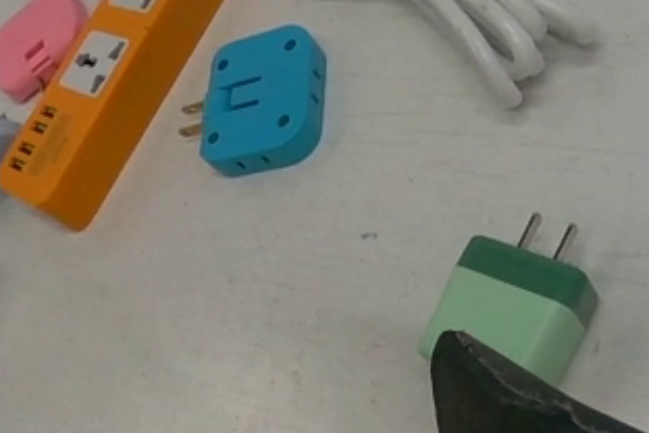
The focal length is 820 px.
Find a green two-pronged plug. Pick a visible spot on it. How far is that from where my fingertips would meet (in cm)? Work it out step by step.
Where the fingertips would meet: pixel (209, 350), depth ≈ 14.9 cm
Green two-pronged plug: pixel (510, 311), depth ≈ 25.3 cm
Ahead = object depth − fingertip depth = 25.3 − 14.9 = 10.4 cm
Right of the fingertips ≈ 8.9 cm
Down from the fingertips ≈ -0.1 cm
Distance = √(ahead² + right² + down²) = √(10.4² + 8.9² + (-0.1)²) = 13.7 cm
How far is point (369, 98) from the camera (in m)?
0.349
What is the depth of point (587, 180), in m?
0.284
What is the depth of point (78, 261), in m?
0.405
